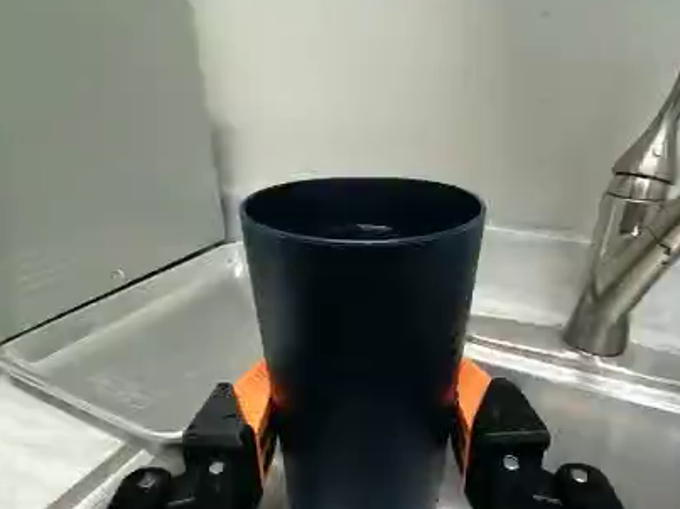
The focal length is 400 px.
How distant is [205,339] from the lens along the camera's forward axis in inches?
16.44

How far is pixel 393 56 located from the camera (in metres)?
0.481

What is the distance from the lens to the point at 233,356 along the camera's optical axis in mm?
384

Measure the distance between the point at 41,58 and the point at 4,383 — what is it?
279 mm

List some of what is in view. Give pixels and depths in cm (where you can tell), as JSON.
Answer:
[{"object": "shallow metal tray", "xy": [132, 353], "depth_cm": 39.6}, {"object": "dark cup", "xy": [365, 359]}]

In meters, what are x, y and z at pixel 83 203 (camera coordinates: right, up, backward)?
(-0.246, 0.048, -0.406)

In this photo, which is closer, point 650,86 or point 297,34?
point 650,86

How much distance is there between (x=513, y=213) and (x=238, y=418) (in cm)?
43.0

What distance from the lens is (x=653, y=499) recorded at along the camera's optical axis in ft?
1.074

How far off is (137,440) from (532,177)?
457 millimetres

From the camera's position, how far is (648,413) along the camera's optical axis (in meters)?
0.323

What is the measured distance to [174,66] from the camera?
0.481 meters

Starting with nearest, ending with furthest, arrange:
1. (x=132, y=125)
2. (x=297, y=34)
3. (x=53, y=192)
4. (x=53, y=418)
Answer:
(x=53, y=418) → (x=53, y=192) → (x=132, y=125) → (x=297, y=34)

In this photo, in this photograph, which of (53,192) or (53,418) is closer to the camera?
(53,418)

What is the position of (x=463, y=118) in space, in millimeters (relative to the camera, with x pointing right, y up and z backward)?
(140, 152, -467)

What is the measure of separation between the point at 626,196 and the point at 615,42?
16.9 cm

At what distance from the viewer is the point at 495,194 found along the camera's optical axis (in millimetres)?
477

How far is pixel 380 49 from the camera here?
0.485 m
